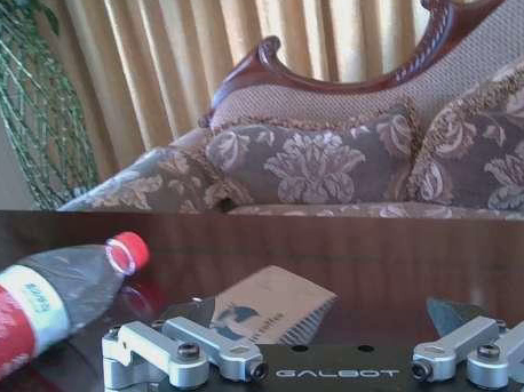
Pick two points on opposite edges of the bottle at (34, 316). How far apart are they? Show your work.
Real size ≈ 5.9 cm
Edges: (5, 271), (52, 344)
Size in the image = sqrt((52 - 5)^2 + (344 - 271)^2) = 87 px
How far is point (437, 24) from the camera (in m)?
1.410
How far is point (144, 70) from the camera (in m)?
2.408
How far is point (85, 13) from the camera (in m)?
2.333
